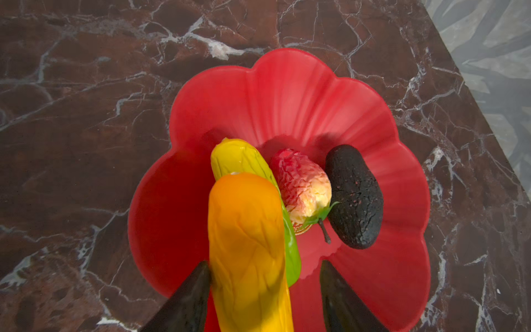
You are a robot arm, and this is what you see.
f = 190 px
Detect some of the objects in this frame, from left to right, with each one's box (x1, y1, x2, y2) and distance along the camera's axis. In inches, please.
1. red flower-shaped bowl: [128, 49, 430, 332]; 7.4 in
2. yellow green toy vegetable: [211, 138, 301, 287]; 5.3 in
3. black avocado: [325, 145, 384, 249]; 6.2 in

